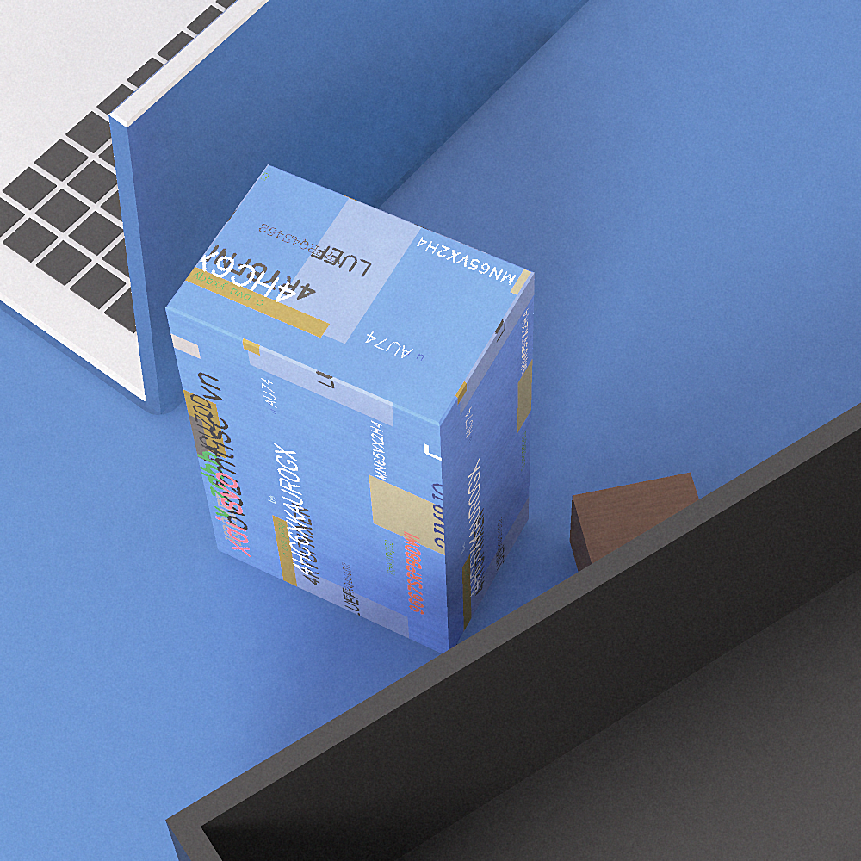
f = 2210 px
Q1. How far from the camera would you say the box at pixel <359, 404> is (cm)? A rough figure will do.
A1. 69 cm.

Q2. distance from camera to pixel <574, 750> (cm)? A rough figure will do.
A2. 79 cm.

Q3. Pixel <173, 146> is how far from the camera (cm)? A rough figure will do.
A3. 73 cm.

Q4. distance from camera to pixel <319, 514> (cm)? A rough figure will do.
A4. 77 cm.

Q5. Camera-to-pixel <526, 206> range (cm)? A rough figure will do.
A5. 92 cm.

